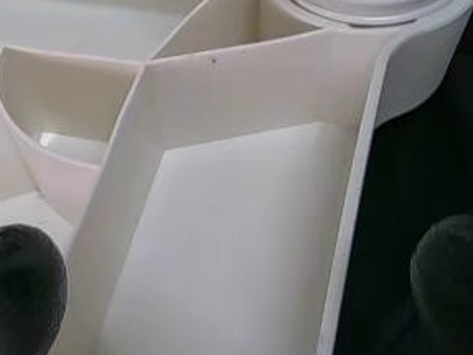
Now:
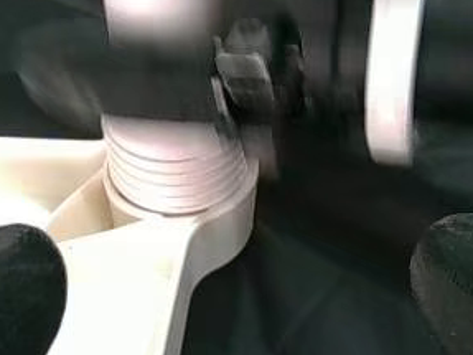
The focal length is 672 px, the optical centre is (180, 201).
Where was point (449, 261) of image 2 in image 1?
on the gripper
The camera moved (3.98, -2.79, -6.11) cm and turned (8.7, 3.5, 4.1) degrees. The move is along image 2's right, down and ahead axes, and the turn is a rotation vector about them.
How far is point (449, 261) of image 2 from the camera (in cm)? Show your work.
Match in image 1: it moves with the camera, so can't triangulate
Depth by eye ≈ 9.1 cm
